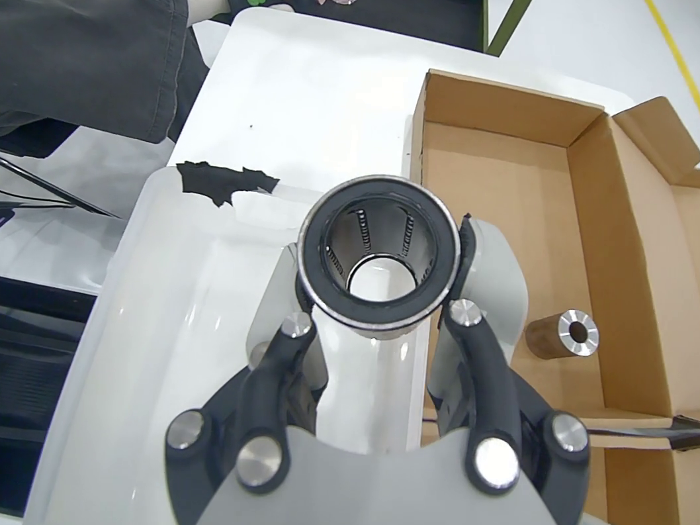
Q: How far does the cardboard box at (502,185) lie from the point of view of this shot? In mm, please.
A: 364mm
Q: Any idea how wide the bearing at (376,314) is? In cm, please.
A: 5.5cm
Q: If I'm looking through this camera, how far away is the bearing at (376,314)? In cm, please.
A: 10.3cm
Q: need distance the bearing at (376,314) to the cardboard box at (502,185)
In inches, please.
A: 12.1in
